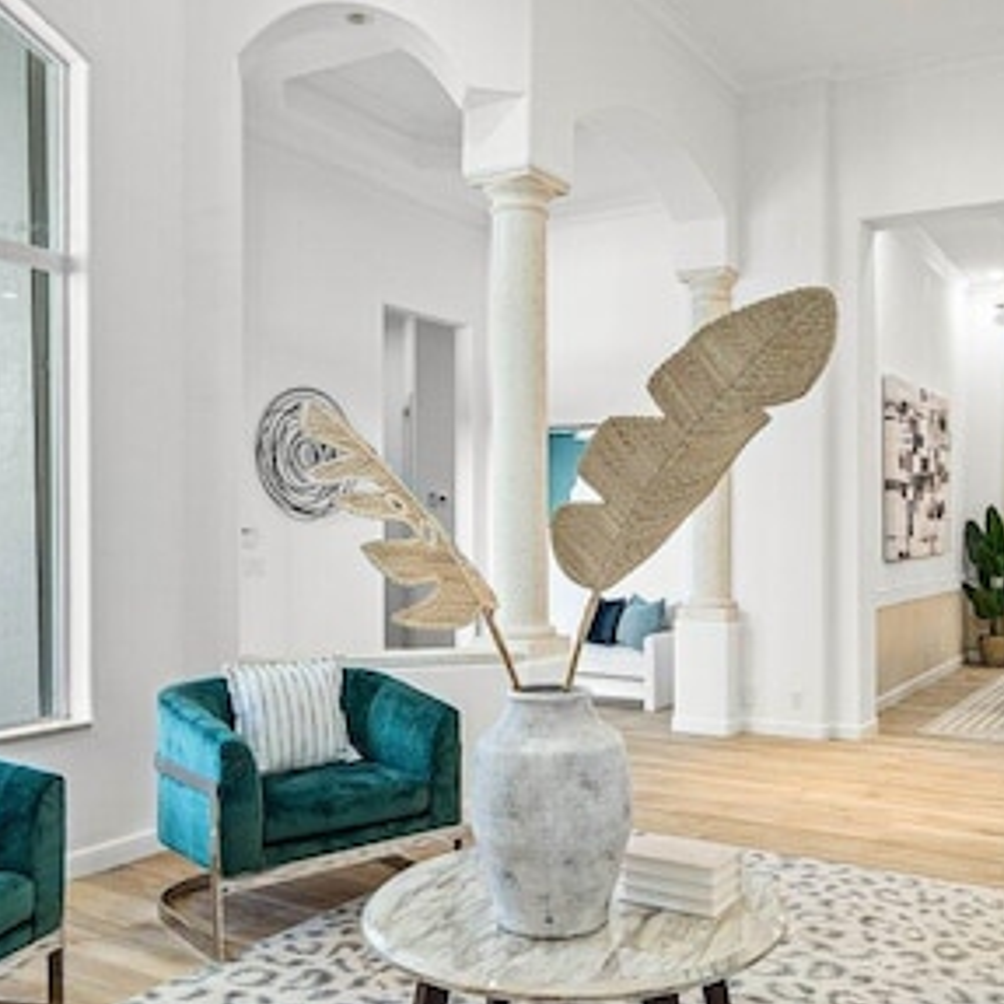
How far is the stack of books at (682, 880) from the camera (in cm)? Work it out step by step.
Opposite edges: (621, 866), (740, 887)
Real span ≈ 23.2 cm
Span in pixels = √((740 − 621)² + (887 − 866)²) = 121 px
Focal length ≈ 1110 px
Distance from the camera = focal length × real span ÷ span in pixels = 1110 × 23.2 ÷ 121 = 212.8 cm
